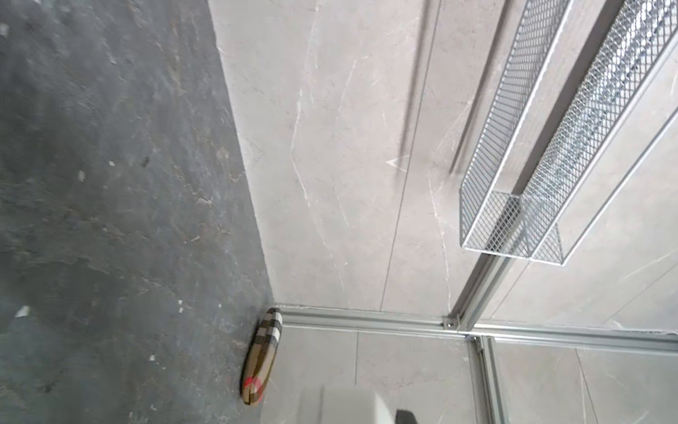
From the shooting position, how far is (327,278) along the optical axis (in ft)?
2.596

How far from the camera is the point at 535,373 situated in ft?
2.731

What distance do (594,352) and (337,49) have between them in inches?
34.28

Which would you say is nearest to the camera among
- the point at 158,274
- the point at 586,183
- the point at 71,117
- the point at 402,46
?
the point at 71,117

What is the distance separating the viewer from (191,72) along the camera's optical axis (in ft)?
1.144

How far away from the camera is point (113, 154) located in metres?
0.246

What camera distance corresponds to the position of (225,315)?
1.587ft

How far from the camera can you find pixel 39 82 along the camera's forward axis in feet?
0.619

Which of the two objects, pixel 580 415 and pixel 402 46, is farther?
pixel 580 415

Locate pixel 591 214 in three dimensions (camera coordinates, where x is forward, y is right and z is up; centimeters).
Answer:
(57.9, 39.1, -0.3)

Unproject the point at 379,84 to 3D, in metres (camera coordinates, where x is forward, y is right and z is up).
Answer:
(0.458, 0.049, 0.140)

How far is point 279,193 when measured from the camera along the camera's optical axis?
61.3cm

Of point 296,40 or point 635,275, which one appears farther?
point 635,275

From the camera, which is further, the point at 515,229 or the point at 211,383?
the point at 515,229

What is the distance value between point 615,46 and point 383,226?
385 millimetres

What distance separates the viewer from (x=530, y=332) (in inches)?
34.21

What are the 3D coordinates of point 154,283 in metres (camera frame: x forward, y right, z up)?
(0.306, -0.141, -0.052)

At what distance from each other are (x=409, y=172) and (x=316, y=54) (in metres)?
0.204

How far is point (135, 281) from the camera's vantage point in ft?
0.915

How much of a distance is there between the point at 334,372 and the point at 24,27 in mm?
784

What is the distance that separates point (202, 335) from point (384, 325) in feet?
1.793

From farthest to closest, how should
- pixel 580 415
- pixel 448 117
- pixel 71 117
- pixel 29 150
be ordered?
pixel 580 415 → pixel 448 117 → pixel 71 117 → pixel 29 150

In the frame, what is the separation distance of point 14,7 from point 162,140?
13.5 cm
